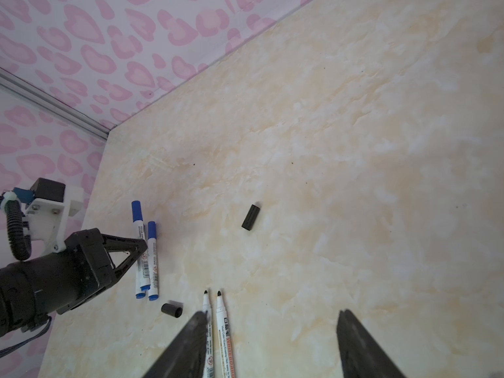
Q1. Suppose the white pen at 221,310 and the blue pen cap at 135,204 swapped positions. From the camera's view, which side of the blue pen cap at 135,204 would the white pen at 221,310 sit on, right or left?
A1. left

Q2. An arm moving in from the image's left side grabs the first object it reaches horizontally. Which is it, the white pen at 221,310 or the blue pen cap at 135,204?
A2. the blue pen cap

